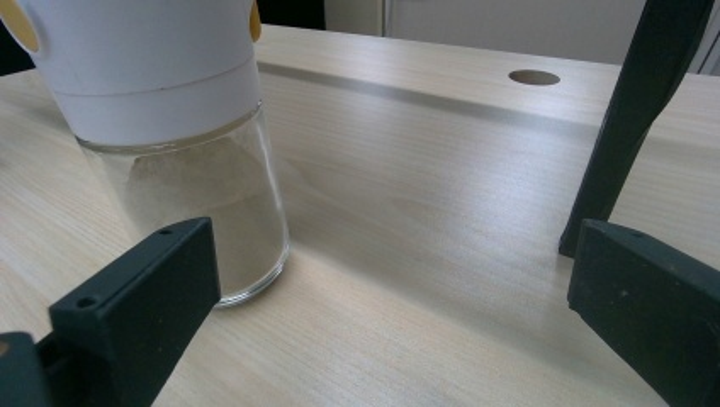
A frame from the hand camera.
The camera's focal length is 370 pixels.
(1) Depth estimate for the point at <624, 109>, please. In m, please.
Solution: Its depth is about 0.168 m.
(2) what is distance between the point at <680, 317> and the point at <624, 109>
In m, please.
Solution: Somewhere around 0.132 m.
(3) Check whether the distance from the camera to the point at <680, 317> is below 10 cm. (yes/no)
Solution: yes
